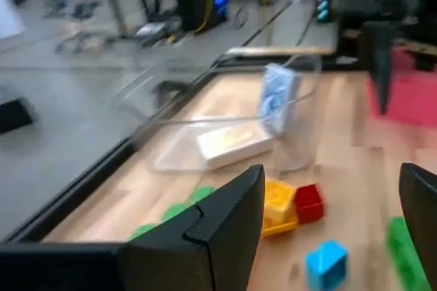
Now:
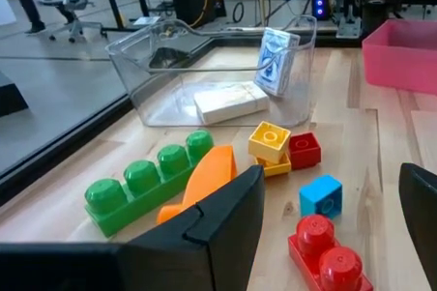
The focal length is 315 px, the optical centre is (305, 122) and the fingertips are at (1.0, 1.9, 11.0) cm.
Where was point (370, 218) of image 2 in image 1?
[376, 283]
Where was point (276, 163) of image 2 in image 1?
[282, 222]
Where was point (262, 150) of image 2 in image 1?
[267, 210]
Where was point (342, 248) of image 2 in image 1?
out of view
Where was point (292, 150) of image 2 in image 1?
[297, 205]
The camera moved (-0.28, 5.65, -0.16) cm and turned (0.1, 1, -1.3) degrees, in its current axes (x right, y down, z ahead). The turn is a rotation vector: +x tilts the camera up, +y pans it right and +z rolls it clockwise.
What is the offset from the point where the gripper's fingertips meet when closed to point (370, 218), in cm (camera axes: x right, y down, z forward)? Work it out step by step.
In image 1: (376, 283)
Lens distortion: small
Corrected for the turn = (376, 283) rotated by (-0.1, -1, 1.3) degrees = (367, 285)
Disparity in y = 285 − 218 = 67 px
Pixels from centre = 285 − 122 = 163 px
Depth = (focal length × move down − pixels from centre × move ahead) ÷ disparity = (315 × 5.65 − 163 × (-0.16)) ÷ 67 = (1779.75 − (-26.08)) ÷ 67 = 1805.83 ÷ 67 = 27.0 cm
Right of the camera = (x − centre x) × depth ÷ focal length = (370 − 305) × 27.0 ÷ 315 = 5.6 cm
Down from the camera = (y − centre y) × depth ÷ focal length = (218 − 122) × 27.0 ÷ 315 = 8.2 cm
Offset = (right, down, depth) − fingertips = (5.6, 8.2, 27.0) − (1.0, 1.9, 11.0) = (4.6, 6.3, 16.0) cm
If I closed now, would that point be between the fingertips? no
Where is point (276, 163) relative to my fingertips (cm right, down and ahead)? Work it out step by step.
In image 1: (282, 222)
Lens distortion: small
Corrected for the turn = (282, 222) rotated by (-0.1, -1, 1.3) degrees = (274, 222)
Disparity in y = 222 − 163 = 59 px
Pixels from centre = 222 − 122 = 100 px
Depth = (focal length × move down − pixels from centre × move ahead) ÷ disparity = (315 × 5.65 − 100 × (-0.16)) ÷ 59 = (1779.75 − (-16)) ÷ 59 = 1795.75 ÷ 59 = 30.4 cm
Right of the camera = (x − centre x) × depth ÷ focal length = (276 − 305) × 30.4 ÷ 315 = -2.8 cm
Down from the camera = (y − centre y) × depth ÷ focal length = (163 − 122) × 30.4 ÷ 315 = 4.0 cm
Offset = (right, down, depth) − fingertips = (-2.8, 4.0, 30.4) − (1.0, 1.9, 11.0) = (-3.8, 2.1, 19.4) cm
If I closed now, would that point be between the fingertips? no
